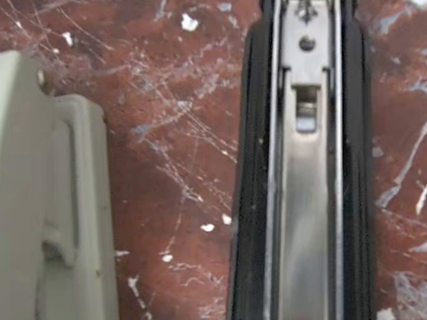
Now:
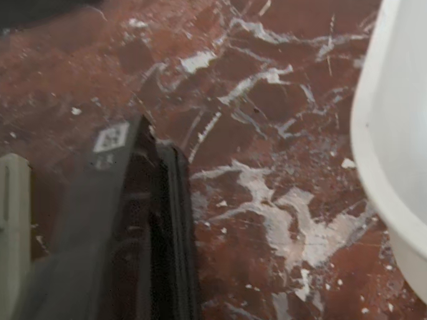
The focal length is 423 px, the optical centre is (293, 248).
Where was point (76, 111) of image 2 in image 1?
[189, 22]
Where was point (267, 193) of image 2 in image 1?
out of view
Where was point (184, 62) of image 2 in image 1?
out of view
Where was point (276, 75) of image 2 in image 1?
out of view
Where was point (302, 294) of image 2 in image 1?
out of view
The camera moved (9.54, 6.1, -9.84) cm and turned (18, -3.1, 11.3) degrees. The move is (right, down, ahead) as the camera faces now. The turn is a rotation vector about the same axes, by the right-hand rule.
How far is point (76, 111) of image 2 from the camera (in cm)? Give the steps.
Same point in image 1: (189, 22)
Lens distortion: small, but non-square pixels can throw off triangulation
Estimated depth: about 25.3 cm
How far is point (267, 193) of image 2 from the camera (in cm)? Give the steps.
Same point in image 1: out of view, so can't triangulate
Estimated depth: about 19.5 cm
